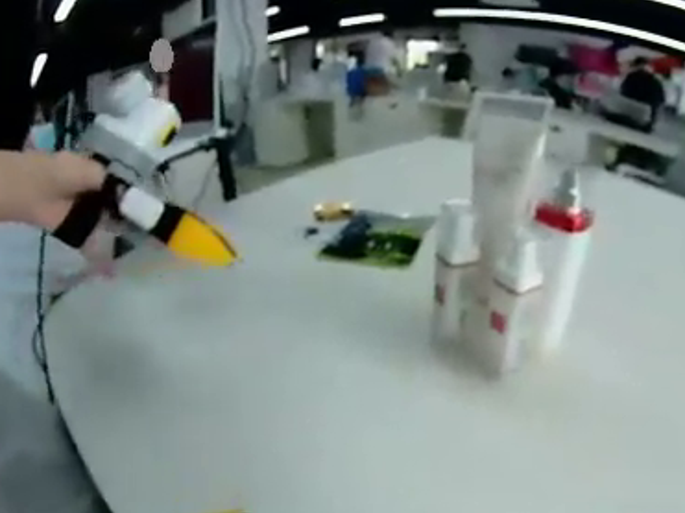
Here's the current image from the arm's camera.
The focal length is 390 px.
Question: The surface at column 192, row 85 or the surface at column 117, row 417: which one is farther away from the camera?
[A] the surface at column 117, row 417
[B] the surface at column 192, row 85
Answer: [B] the surface at column 192, row 85

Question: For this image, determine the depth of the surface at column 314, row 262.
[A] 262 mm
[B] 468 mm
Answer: [B] 468 mm

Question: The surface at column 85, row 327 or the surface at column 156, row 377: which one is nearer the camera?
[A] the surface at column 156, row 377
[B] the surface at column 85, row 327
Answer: [A] the surface at column 156, row 377

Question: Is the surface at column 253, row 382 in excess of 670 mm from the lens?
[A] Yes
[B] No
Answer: [B] No

